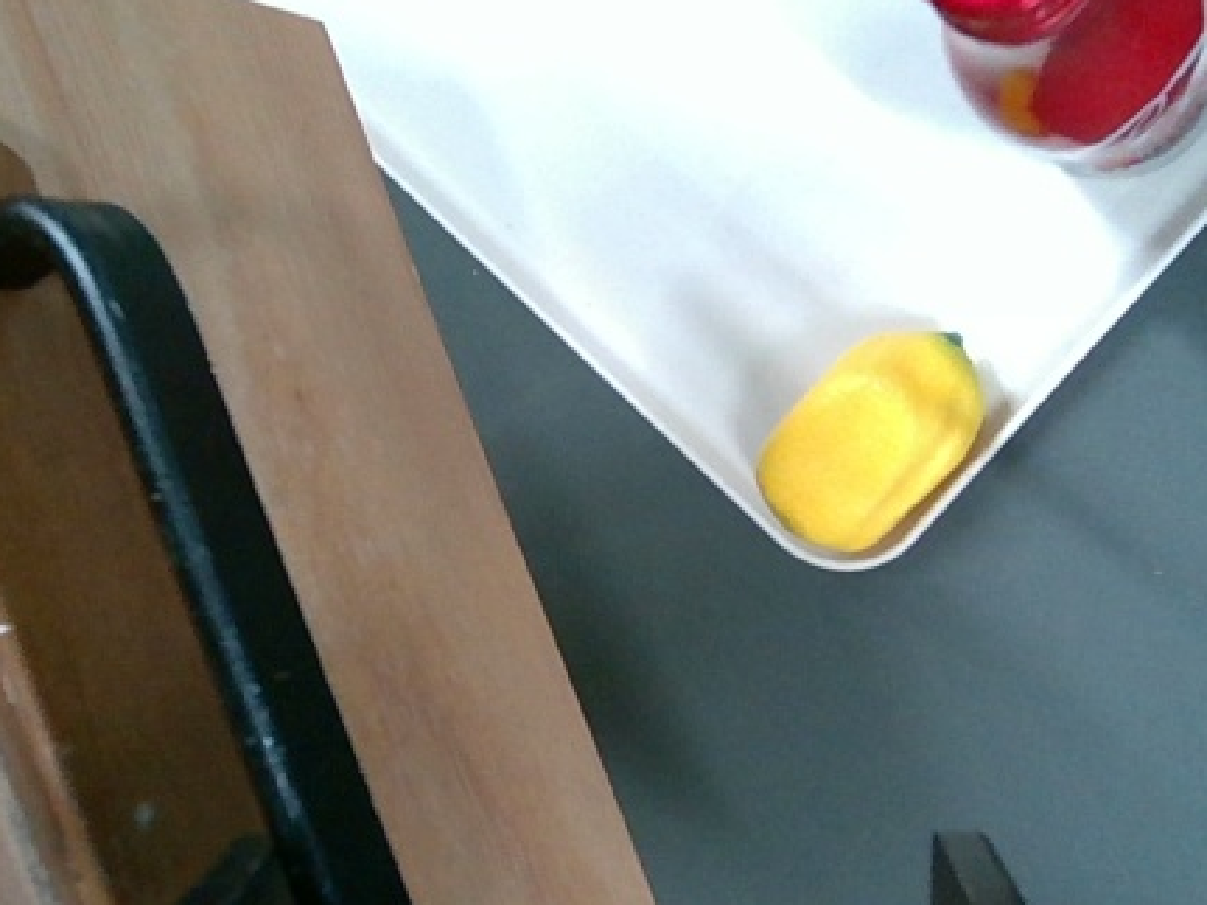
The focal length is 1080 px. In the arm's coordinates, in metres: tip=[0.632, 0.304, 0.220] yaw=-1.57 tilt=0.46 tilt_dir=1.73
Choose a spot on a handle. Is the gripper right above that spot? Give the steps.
Handle: at (183, 539)
Spot straight below the gripper: (955, 513)
Offset right in the picture ≈ -0.039 m
Offset up in the picture ≈ 0.051 m (measured parallel to the ground, though from here the point appears below the landing spot)
Picture right, in the arm's axes = (cos(yaw), sin(yaw)) = (cos(-1.57), sin(-1.57)) = (0.001, -1.000)
Picture up, in the arm's axes = (-sin(yaw), cos(yaw)) = (1.000, 0.001)
Move = offset right * picture right + offset up * picture up = -0.039 * (0.001, -1.000) + 0.051 * (1.000, 0.001) = (0.051, 0.039) m
Target = tip + move = (0.632, 0.304) + (0.051, 0.039) = (0.683, 0.343) m
Distance to move = sqrt(0.051^2 + 0.039^2) = 0.064 m
Lined up (within 0.02 m)? 0.064 >= 0.02, so no
